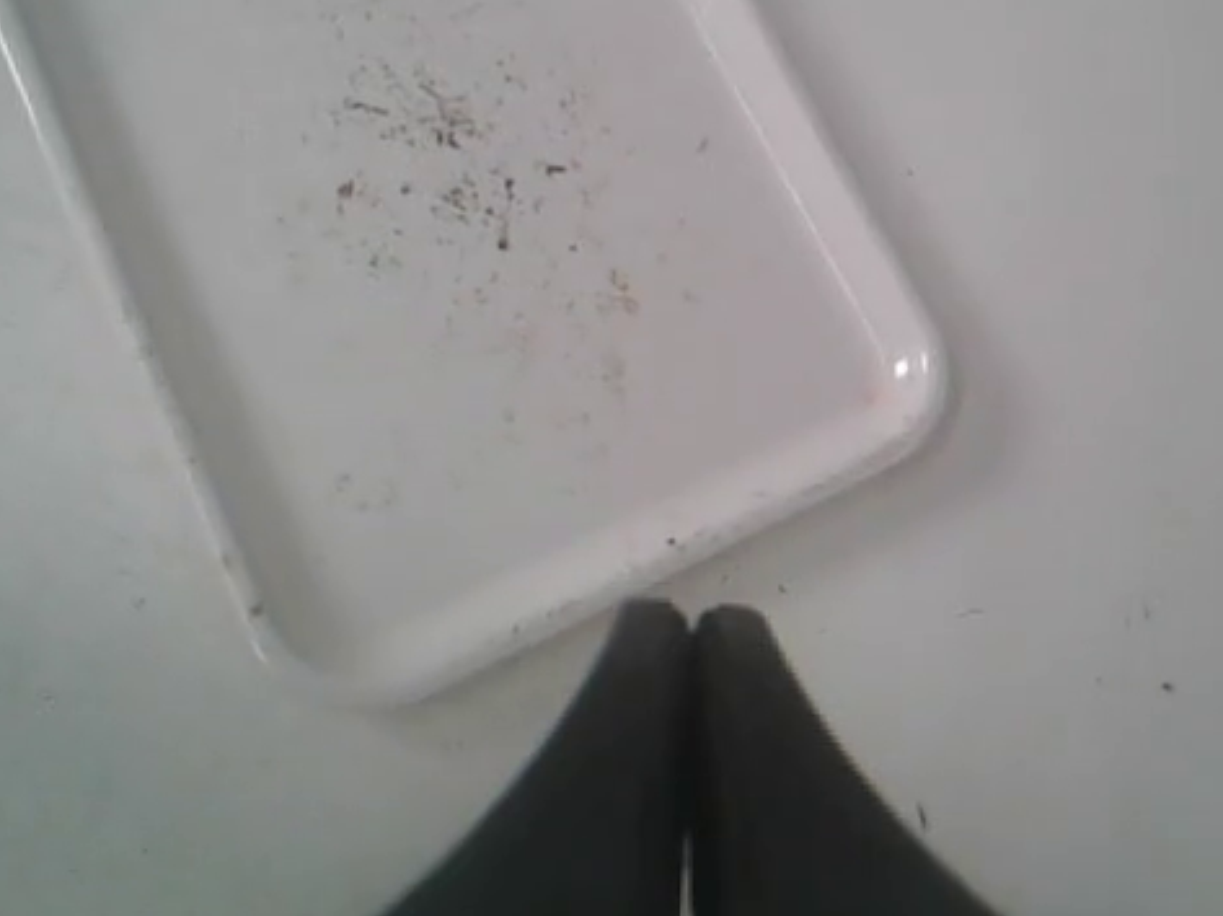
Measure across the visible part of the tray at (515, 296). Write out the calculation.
Real span ~ 19.2 cm
Opposite edges: (125, 310), (751, 7)
Span in the image = sqrt((751 - 125)**2 + (310 - 7)**2) = 695 px
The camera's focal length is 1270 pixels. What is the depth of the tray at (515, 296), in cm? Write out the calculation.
Distance = focal length * real span / span in the image = 1270 * 19.2 / 695 = 35.1 cm
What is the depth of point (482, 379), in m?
0.333
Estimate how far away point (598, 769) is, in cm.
8.7
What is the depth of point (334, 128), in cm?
34.7
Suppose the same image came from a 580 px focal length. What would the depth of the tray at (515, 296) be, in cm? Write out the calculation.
Distance = focal length * real span / span in the image = 580 * 19.2 / 695 = 16.0 cm
